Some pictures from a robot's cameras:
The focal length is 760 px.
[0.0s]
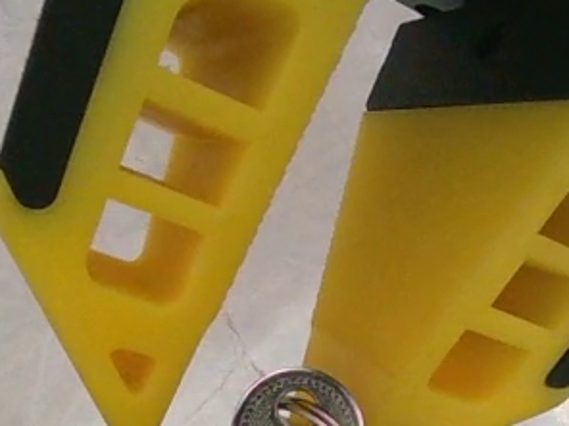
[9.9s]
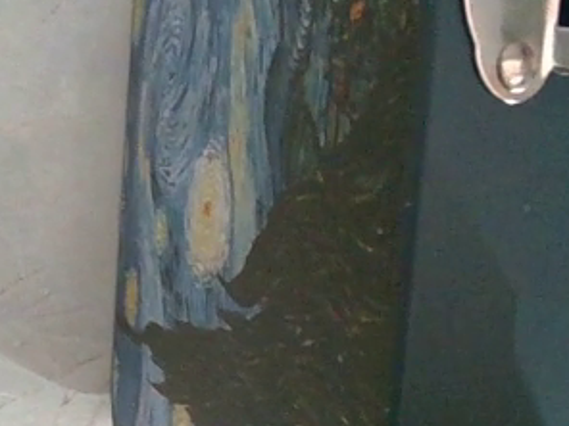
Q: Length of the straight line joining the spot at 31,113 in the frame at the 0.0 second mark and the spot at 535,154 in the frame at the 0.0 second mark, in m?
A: Looks like 0.054 metres.
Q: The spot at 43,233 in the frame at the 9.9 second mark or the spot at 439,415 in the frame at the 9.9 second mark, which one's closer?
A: The spot at 439,415 in the frame at the 9.9 second mark is nearer the lens.
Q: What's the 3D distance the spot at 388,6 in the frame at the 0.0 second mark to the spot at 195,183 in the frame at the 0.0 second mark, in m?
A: Roughly 0.302 metres.
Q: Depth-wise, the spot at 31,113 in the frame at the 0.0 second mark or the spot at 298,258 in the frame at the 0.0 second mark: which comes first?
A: The spot at 31,113 in the frame at the 0.0 second mark is the nearer one.
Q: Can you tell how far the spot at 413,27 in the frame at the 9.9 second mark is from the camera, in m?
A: The depth is 0.078 metres.
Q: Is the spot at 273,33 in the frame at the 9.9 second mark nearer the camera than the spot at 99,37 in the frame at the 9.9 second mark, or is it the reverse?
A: That's the spot at 273,33 in the frame at the 9.9 second mark.
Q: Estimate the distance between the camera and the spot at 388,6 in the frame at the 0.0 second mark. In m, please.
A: Roughly 0.366 metres.
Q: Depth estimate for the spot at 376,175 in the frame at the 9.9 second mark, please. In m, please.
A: 0.082 metres from the camera.
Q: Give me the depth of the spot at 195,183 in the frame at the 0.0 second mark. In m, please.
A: About 0.086 metres from the camera.
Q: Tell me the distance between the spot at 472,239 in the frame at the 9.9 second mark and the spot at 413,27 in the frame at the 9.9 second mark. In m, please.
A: Close to 0.022 metres.
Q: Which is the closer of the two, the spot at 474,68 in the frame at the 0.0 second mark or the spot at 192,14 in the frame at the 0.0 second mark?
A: The spot at 192,14 in the frame at the 0.0 second mark is closer to the camera.
